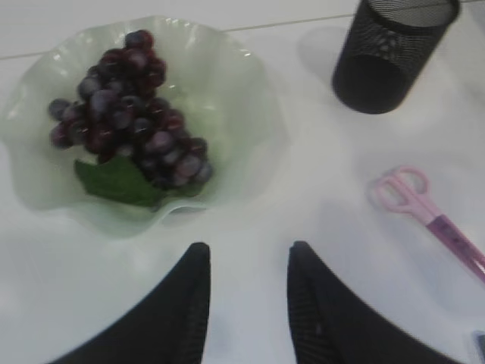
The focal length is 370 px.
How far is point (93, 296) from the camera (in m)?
0.27
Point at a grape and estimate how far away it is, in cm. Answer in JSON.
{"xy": [56, 109], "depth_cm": 30.7}
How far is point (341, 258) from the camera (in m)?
0.30
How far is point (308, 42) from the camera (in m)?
0.43
